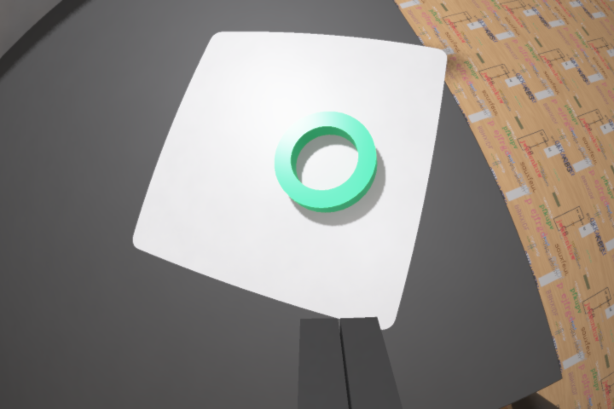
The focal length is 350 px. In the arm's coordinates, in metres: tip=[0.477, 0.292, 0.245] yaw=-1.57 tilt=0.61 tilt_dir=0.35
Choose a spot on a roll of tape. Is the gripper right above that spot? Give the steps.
Roll of tape: pixel (313, 131)
Going straight down, the gripper lands at: (374, 302)
Offset right in the picture ≈ -0.061 m
Offset up in the picture ≈ 0.193 m
Picture right, in the arm's axes = (cos(yaw), sin(yaw)) = (cos(-1.57), sin(-1.57)) = (0.001, -1.000)
Picture up, in the arm's axes = (-sin(yaw), cos(yaw)) = (1.000, 0.001)
Move = offset right × picture right + offset up × picture up = -0.061 × (0.001, -1.000) + 0.193 × (1.000, 0.001) = (0.193, 0.061) m
Goal = tip + move = (0.477, 0.292) + (0.193, 0.061) = (0.670, 0.353) m
Length of the move = √(0.193² + 0.061²) = 0.202 m
Lined up (within 0.02 m)? 0.202 ≥ 0.02, so no
